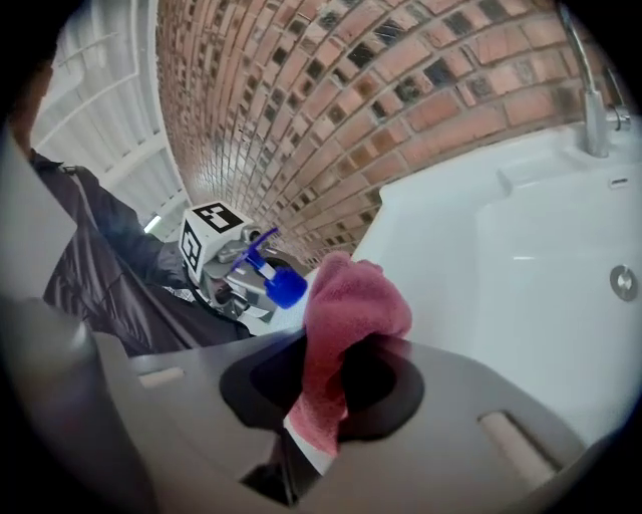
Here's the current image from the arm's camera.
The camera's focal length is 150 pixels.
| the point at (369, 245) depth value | 30.5 centimeters |
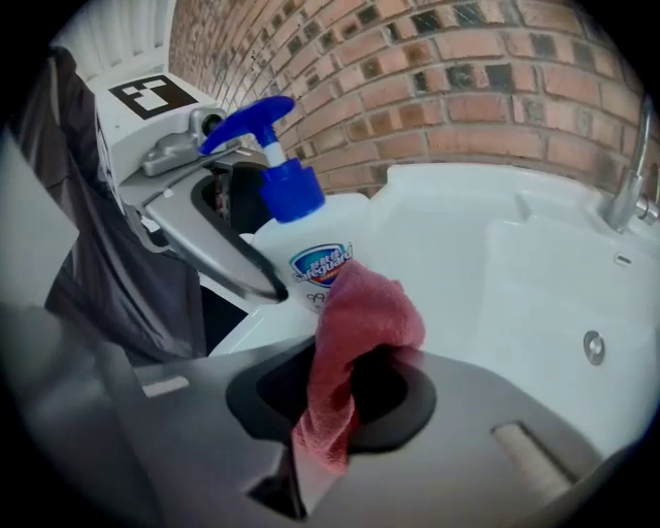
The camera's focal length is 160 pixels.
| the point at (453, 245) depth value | 17.9 centimeters |
